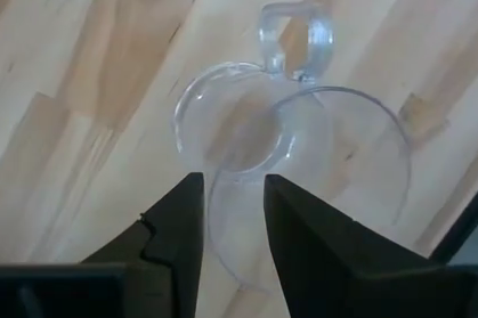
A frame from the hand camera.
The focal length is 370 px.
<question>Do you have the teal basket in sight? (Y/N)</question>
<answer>N</answer>
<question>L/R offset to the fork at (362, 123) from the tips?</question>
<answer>I can't spot any fork.</answer>
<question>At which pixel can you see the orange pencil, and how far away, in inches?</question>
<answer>No orange pencil in view, so I can't say.</answer>
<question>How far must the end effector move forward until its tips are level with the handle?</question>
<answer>Along the tool axis, the handle sits beyond the tool tip by 4.1 inches.</answer>
